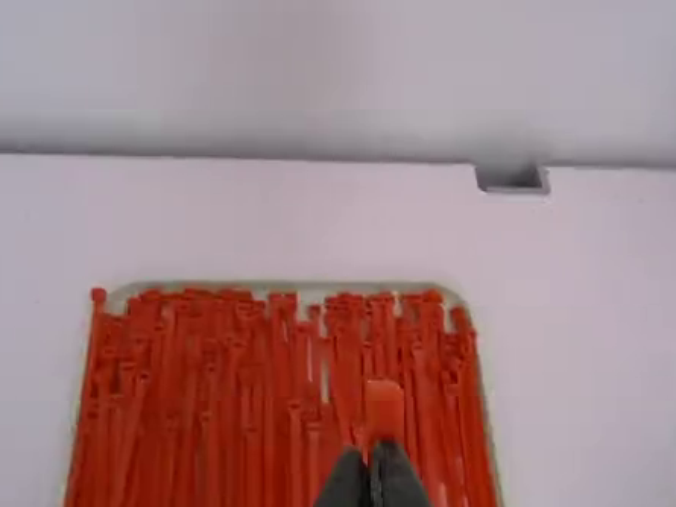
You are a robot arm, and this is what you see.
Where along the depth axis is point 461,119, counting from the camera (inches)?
Approximately 19.8 in.
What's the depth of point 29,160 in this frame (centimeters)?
Approximately 46.7 cm.
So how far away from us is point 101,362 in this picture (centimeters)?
Approximately 38.3 cm.
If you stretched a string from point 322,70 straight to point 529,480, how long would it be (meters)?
Approximately 0.326 m.
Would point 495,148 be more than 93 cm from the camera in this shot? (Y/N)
N.
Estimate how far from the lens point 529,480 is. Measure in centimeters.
Approximately 38.3 cm.
